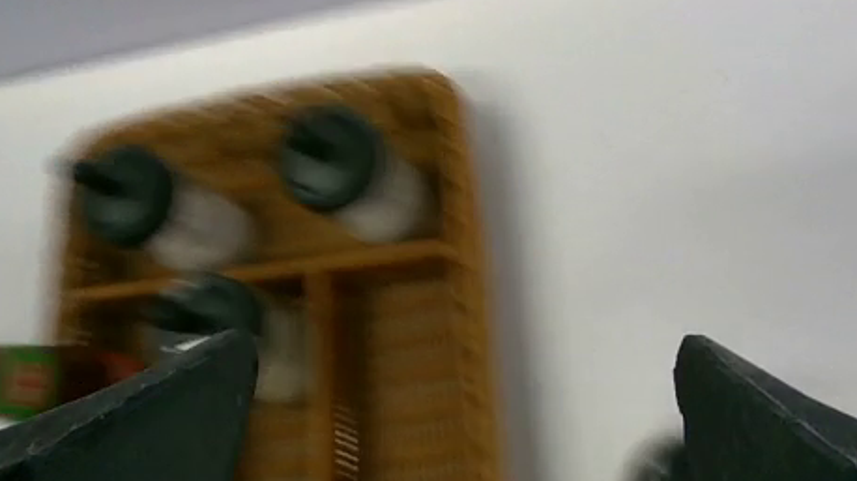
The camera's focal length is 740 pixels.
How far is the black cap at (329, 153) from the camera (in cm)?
41.7
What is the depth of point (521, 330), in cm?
48.2
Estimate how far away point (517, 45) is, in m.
0.545
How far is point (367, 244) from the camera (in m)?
0.496
